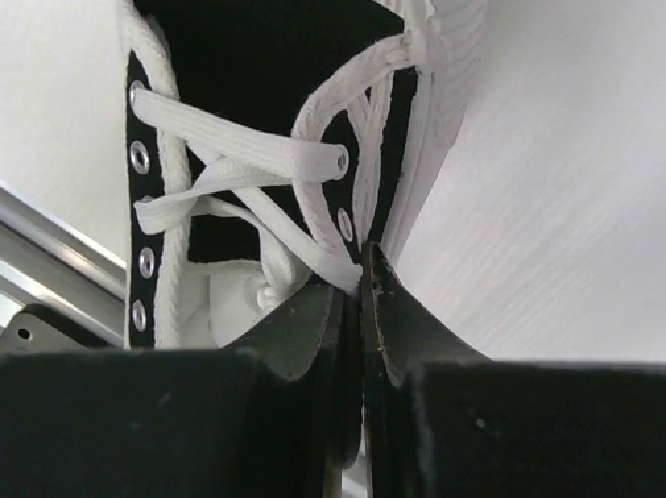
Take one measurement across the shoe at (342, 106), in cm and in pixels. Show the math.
True size ≈ 8.8 cm
Edges: (128, 106), (464, 106)
Apparent size = 464 - 128 = 336 px
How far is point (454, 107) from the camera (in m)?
0.14
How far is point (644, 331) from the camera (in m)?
0.27
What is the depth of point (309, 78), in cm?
12.5
